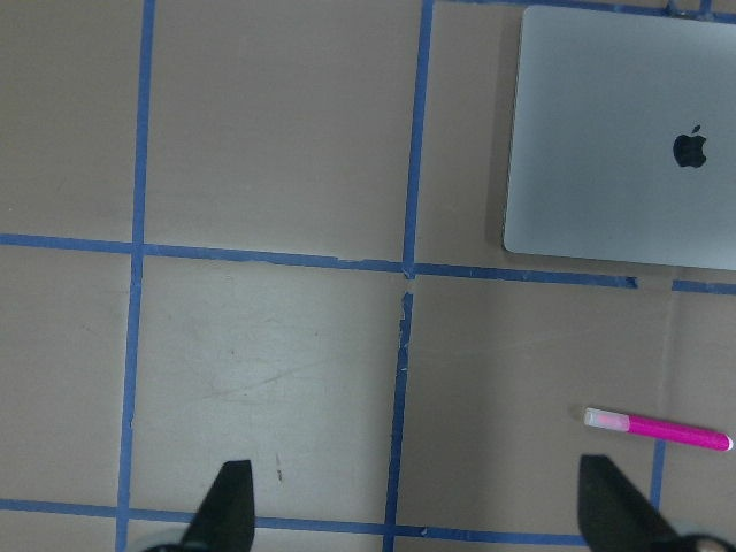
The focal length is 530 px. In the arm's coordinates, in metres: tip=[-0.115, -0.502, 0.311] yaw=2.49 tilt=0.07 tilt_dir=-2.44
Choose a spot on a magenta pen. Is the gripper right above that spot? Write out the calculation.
Magenta pen: at (596, 419)
Going straight down, the gripper lands at: (380, 327)
Gap right in the image ≈ 0.191 m
Gap up in the image ≈ -0.083 m
Image right, in the arm's axes = (cos(yaw), sin(yaw)) = (cos(2.49), sin(2.49)) = (-0.795, 0.606)
Image up, in the arm's axes = (-sin(yaw), cos(yaw)) = (-0.606, -0.795)
Move = gap right × image right + gap up × image up = 0.191 × (-0.795, 0.606) + (-0.083) × (-0.606, -0.795) = (-0.102, 0.182) m
New position = tip + move = (-0.115, -0.502) + (-0.102, 0.182) = (-0.217, -0.320) m
Distance to move = √((-0.102)² + 0.182²) = 0.209 m
Lined up (within 0.02 m)? 0.209 ≥ 0.02, so no
